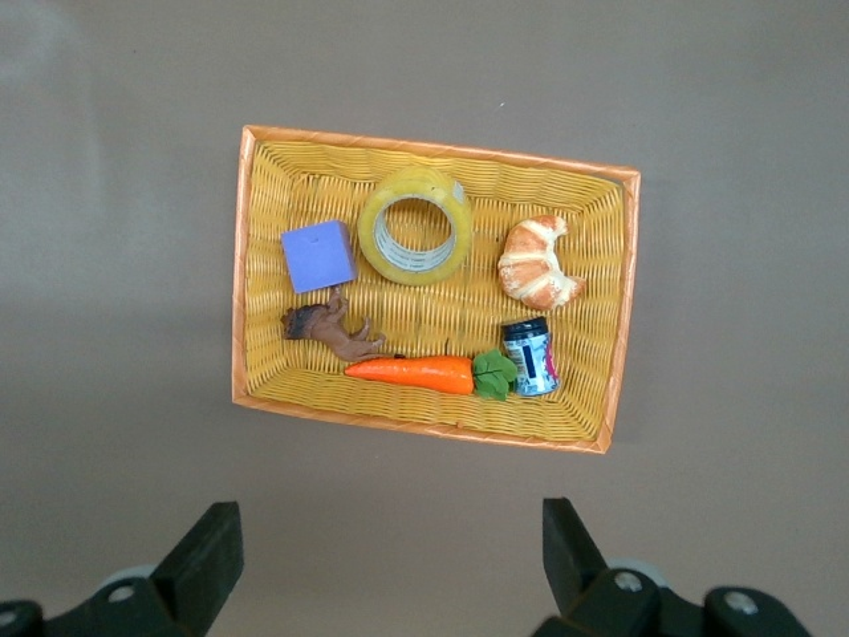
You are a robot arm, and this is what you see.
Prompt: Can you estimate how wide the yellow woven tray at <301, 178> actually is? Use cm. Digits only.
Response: 39.4

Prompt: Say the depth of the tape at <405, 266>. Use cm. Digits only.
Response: 52.5

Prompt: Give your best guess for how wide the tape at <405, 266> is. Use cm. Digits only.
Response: 10.8

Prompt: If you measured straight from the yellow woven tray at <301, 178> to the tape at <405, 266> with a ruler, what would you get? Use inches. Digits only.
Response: 6.0

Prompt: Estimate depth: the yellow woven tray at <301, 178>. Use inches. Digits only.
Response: 21.9

